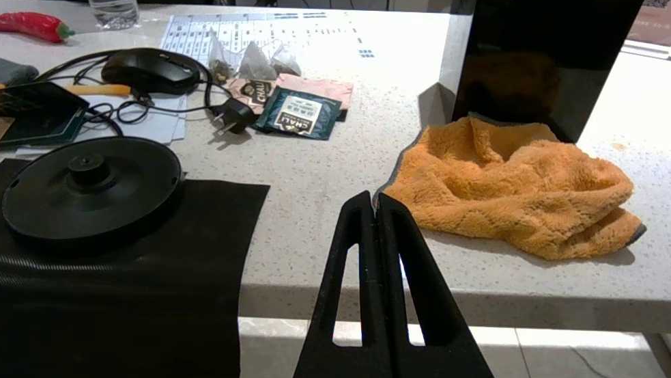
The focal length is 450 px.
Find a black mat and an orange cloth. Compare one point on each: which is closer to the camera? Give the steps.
Black mat: pixel (68, 308), depth ≈ 30.4 cm
Orange cloth: pixel (516, 184), depth ≈ 36.6 cm
Compare the depths: 30.4 < 36.6
Closer: black mat
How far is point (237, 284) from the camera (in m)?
0.302
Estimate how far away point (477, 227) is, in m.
0.331
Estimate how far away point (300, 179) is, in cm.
39.6
